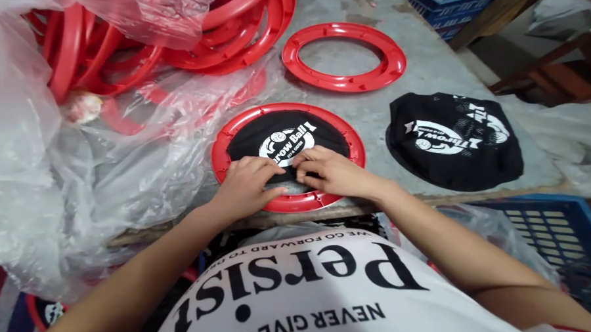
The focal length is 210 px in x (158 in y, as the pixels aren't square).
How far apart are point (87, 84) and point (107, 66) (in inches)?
3.49

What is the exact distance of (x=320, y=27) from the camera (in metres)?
0.507

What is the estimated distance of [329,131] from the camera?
41.9cm

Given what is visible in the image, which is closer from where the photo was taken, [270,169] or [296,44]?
[270,169]

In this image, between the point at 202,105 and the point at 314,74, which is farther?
the point at 314,74

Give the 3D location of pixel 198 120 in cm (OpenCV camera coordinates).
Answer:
(-19.1, -11.8, 37.5)

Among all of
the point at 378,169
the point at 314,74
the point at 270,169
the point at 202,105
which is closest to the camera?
the point at 270,169

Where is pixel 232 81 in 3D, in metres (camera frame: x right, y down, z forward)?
(-0.130, -0.231, 0.385)

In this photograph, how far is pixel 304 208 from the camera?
38.8 centimetres

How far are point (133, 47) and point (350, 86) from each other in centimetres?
59.5

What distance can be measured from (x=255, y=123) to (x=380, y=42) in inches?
17.74

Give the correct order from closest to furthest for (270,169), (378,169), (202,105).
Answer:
1. (270,169)
2. (202,105)
3. (378,169)

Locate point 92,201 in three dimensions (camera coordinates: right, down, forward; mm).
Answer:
(-336, 78, 324)

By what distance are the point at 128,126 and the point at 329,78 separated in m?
0.482

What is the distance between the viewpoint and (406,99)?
0.471 metres

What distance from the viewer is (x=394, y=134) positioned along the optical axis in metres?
0.449

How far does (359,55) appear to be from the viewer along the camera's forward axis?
1.712 feet

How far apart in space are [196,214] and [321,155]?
21.9 centimetres

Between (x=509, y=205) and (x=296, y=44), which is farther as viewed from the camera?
(x=509, y=205)

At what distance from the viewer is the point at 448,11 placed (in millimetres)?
955

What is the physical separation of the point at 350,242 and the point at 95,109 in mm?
588

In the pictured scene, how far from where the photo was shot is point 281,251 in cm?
23.8

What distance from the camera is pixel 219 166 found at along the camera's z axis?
1.262ft
